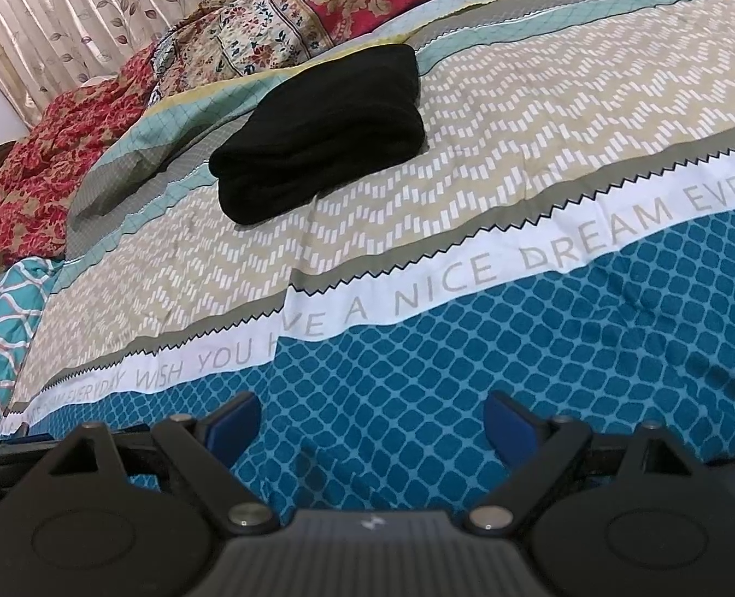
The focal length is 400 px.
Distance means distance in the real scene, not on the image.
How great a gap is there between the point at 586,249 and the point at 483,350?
0.249ft

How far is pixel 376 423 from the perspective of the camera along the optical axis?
7.31 inches

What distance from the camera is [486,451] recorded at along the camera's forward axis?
0.16 meters

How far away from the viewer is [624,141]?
207mm

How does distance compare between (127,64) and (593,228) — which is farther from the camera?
(127,64)

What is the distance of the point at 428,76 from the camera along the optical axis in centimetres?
40.0

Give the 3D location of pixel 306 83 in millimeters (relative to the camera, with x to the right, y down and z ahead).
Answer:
(-66, -232, 394)

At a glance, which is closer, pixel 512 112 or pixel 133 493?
pixel 133 493

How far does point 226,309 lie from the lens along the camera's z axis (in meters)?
0.31

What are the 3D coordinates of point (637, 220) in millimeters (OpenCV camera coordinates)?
(139, -40, 174)

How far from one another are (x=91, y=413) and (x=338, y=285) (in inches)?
11.02

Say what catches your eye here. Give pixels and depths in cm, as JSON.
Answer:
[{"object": "leaf-print curtain", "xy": [80, 10], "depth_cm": 84.0}, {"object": "bedspread", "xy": [489, 376], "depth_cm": 17.5}]

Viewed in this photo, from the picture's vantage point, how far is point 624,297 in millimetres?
162

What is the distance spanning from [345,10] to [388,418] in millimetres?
678

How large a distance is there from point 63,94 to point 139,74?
0.39 m

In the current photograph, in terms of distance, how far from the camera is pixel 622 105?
0.749ft

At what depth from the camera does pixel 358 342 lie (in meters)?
0.22

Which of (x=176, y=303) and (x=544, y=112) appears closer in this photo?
(x=544, y=112)
